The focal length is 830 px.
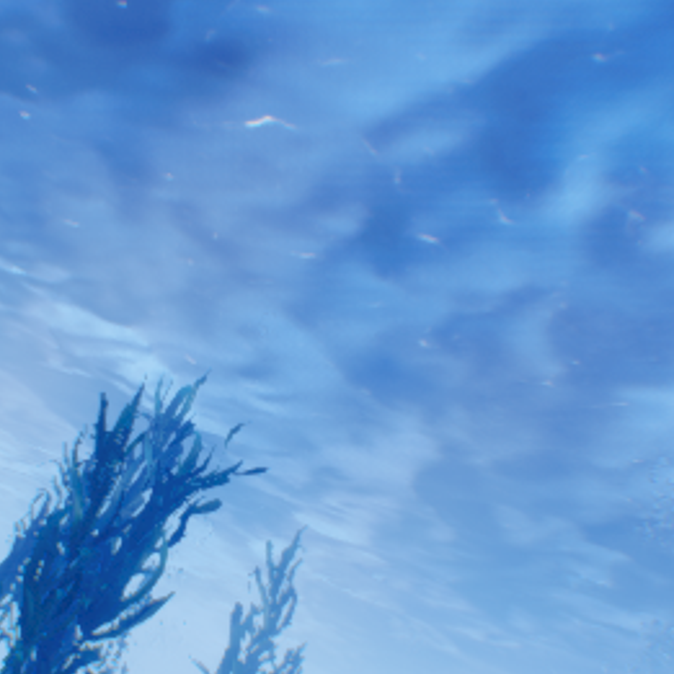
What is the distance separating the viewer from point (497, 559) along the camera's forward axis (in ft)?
69.2

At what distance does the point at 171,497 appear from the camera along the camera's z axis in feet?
24.2

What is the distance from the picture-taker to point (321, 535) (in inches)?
970

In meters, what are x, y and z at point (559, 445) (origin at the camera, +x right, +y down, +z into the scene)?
(3.74, 2.01, 15.13)

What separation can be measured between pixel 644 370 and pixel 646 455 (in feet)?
8.46

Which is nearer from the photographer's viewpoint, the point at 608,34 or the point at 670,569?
the point at 608,34

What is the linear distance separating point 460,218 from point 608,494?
757 centimetres

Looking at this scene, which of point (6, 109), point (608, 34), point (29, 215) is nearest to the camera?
point (608, 34)

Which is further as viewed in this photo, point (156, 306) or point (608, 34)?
point (156, 306)

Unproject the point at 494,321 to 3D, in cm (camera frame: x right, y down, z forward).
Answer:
(216, -11, 1265)

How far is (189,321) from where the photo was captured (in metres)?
15.7

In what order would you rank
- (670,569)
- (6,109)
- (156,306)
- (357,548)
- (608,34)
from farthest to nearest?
(357,548) > (670,569) > (156,306) > (6,109) > (608,34)

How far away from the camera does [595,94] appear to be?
8.98 m

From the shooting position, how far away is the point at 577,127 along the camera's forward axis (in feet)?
30.8

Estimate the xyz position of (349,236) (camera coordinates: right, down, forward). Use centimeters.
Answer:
(8, -131, 1202)

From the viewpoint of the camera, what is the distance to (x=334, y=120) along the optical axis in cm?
1027

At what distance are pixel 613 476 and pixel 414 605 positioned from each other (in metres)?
14.2

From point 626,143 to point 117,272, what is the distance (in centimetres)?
894

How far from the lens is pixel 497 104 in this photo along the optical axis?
9415 millimetres

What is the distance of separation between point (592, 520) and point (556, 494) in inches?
43.8

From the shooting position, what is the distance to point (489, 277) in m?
11.8

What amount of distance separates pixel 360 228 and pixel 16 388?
14743 millimetres

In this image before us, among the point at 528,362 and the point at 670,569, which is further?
the point at 670,569
